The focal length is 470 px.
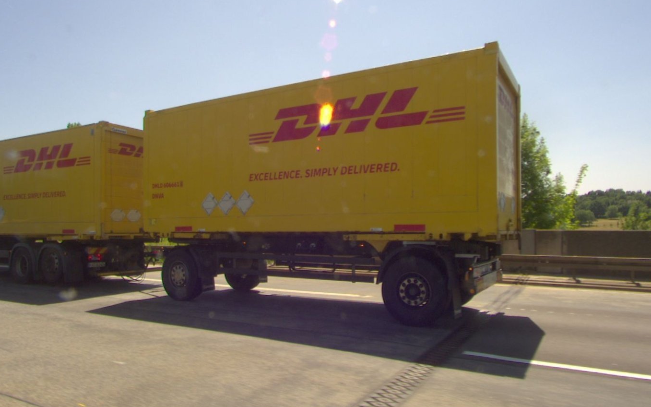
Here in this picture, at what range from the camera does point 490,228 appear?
6.78m

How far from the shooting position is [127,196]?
38.0 feet

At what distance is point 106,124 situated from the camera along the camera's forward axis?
11118 millimetres

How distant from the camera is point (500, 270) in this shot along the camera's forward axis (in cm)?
837

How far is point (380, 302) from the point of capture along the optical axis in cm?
973

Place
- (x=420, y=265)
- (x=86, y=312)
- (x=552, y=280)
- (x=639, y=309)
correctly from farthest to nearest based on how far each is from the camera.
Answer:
(x=552, y=280) → (x=639, y=309) → (x=86, y=312) → (x=420, y=265)

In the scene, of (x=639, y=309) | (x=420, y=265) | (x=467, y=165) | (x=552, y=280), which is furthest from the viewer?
(x=552, y=280)

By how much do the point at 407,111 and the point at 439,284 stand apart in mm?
2607

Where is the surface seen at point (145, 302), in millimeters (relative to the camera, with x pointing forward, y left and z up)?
(9304, 3649, -1918)

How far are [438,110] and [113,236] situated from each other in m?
8.23

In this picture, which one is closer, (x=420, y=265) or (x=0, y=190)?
(x=420, y=265)

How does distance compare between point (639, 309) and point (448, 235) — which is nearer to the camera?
point (448, 235)

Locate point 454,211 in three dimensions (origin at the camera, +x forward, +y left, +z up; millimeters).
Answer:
(7034, -1895, -116)

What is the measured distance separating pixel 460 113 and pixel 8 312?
325 inches

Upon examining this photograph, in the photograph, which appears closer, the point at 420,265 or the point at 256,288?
the point at 420,265

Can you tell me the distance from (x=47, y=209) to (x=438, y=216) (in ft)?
33.8

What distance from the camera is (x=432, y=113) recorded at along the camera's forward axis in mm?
7261

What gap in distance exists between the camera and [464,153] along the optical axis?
7011 millimetres

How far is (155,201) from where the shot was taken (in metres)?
10.2

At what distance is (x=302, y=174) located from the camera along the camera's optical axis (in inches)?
328

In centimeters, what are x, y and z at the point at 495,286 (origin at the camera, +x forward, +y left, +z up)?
(750, -267, -127)

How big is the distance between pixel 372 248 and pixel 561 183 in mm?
13032

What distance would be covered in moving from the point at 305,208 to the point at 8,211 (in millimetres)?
9833
